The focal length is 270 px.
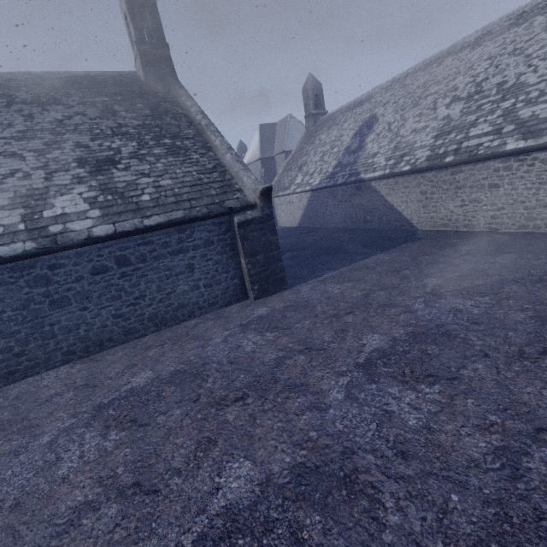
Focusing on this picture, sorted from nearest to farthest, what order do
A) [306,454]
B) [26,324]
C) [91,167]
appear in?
[306,454] → [26,324] → [91,167]

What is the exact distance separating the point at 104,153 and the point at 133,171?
47.7 inches

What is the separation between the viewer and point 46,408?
5.23 m

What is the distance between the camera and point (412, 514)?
251 cm

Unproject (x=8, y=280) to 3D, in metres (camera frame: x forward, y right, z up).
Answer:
(6.09, -5.91, -0.16)

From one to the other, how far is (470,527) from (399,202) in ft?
45.9

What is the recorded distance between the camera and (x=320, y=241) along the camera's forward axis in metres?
15.5

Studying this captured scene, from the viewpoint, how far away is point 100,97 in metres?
10.1

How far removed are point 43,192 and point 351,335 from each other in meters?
8.37

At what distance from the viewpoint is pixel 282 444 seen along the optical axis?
11.4 feet

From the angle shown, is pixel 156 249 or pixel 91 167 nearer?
pixel 156 249

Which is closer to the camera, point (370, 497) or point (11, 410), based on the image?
point (370, 497)

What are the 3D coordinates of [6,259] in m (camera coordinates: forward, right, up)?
(5.89, -5.75, 0.30)

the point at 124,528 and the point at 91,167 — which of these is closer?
the point at 124,528

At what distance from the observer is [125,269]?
7.09 meters

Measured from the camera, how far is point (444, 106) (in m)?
13.4

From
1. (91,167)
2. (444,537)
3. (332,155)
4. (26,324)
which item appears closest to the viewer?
(444,537)

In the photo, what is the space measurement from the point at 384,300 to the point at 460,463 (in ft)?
14.0

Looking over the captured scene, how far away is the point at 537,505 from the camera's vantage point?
240cm

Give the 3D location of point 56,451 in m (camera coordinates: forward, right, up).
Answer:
(4.11, -3.25, -2.67)

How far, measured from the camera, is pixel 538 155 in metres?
9.00

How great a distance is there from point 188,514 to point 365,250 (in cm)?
1061

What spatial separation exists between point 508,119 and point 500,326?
9663 mm
